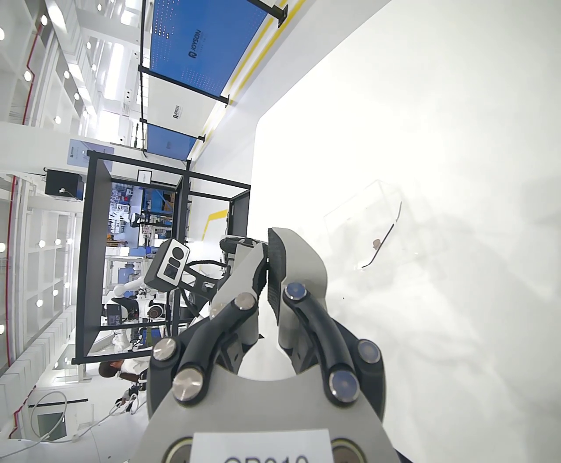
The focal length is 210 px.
1. Say which is more distant from the camera: the point at (324, 347) or the point at (420, 392).
The point at (420, 392)
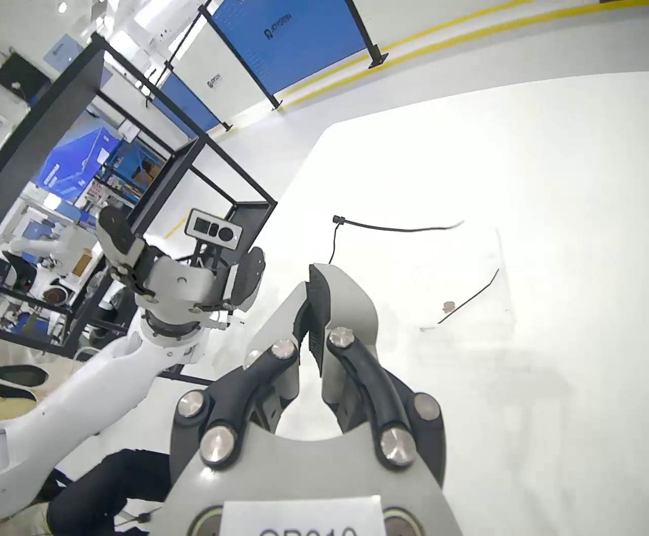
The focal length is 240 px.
2. Say which is more distant from the camera: the point at (111, 160) or the point at (556, 56).
The point at (111, 160)
